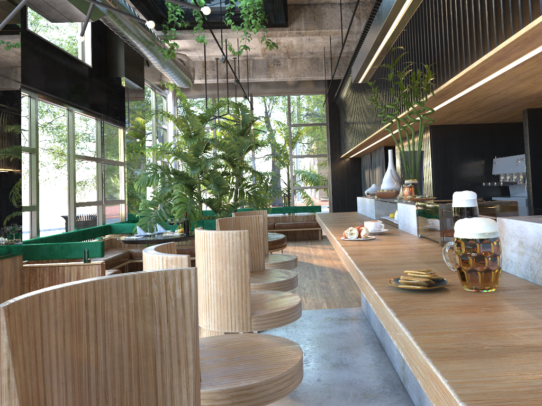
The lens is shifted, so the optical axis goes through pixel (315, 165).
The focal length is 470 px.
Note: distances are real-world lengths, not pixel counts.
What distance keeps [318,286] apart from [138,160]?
4216 millimetres

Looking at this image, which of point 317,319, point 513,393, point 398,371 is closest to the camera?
point 513,393

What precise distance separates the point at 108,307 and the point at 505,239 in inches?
41.2

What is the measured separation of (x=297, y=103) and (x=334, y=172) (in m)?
2.04

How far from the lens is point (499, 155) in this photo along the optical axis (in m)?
5.88

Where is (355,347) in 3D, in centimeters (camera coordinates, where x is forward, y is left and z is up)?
(339, -29, -131)

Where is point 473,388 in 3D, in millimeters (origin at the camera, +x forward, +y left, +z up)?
(588, -198, -279)

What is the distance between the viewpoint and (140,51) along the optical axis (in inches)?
285

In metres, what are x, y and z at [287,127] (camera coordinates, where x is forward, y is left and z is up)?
(12.17, 0.74, 0.99)

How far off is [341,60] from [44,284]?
330 inches

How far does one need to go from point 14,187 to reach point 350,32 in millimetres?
5614

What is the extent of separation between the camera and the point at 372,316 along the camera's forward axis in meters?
3.80

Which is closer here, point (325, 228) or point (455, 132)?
point (325, 228)

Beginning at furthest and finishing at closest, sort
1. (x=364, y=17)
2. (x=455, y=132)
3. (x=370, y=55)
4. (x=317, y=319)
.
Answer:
(x=364, y=17) > (x=455, y=132) > (x=317, y=319) > (x=370, y=55)

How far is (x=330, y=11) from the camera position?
26.4 ft

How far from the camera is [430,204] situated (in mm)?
2008

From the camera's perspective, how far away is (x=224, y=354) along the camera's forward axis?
5.58ft

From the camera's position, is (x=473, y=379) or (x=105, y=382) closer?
(x=473, y=379)

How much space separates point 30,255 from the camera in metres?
4.76

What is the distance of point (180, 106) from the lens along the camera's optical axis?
12.1 metres

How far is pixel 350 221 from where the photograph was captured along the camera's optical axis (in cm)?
345

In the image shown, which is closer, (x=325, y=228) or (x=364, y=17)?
(x=325, y=228)

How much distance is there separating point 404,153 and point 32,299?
311 centimetres
